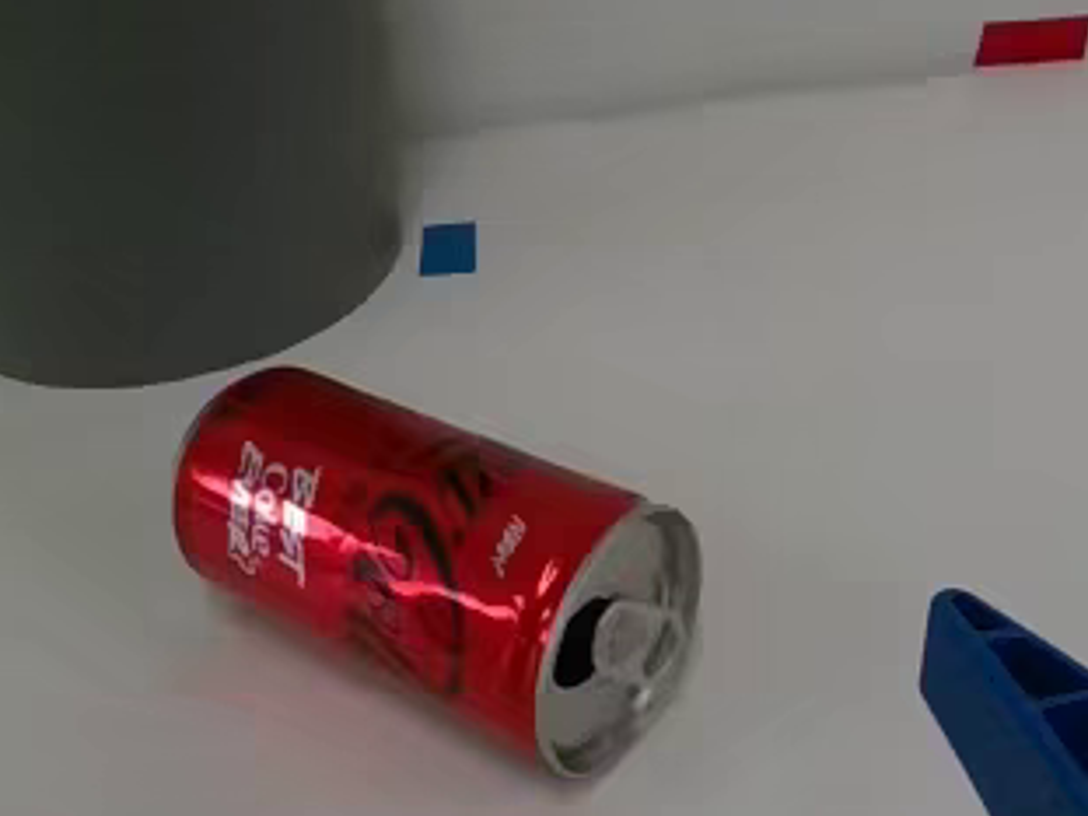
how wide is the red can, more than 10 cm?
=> Nope.
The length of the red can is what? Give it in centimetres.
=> 11.4 cm.
